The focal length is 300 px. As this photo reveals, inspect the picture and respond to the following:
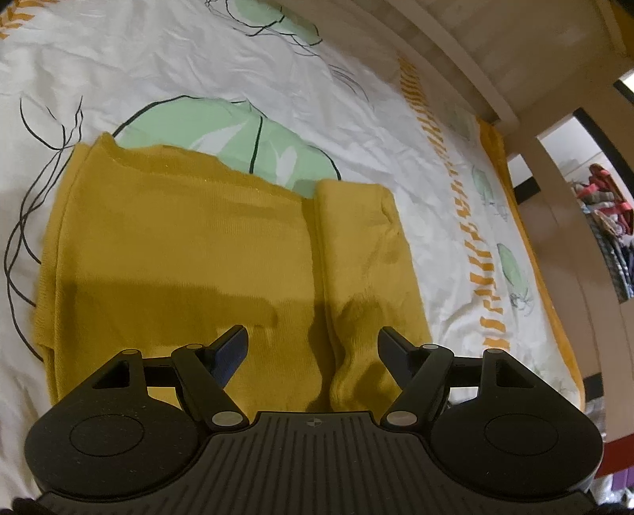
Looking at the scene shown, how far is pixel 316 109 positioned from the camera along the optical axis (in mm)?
356

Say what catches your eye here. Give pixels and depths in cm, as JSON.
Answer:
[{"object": "mustard-yellow garment", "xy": [178, 246], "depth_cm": 18.5}, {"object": "thicker strip", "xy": [365, 254], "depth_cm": 25.1}, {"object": "white printed bedsheet", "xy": [198, 60], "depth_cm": 27.5}]

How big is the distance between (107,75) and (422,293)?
16.55 inches

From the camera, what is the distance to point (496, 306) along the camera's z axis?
1.439 ft

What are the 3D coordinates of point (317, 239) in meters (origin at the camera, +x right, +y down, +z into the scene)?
(0.003, -0.021, 0.252)

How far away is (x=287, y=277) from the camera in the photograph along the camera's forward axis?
0.224 m

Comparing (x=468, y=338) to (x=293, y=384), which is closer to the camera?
(x=293, y=384)

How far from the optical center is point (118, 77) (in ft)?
0.657

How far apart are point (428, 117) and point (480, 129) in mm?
411

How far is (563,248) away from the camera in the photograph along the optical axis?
72.1 centimetres

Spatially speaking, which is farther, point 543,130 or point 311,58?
point 543,130

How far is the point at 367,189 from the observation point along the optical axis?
293 millimetres

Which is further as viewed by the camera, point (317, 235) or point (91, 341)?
point (317, 235)

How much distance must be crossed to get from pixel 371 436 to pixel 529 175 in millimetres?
1233

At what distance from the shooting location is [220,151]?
0.811 ft

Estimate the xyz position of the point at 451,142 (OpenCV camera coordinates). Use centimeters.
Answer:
(36.5, -32.1, 67.0)

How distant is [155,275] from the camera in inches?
6.55

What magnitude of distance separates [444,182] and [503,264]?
24.3 cm
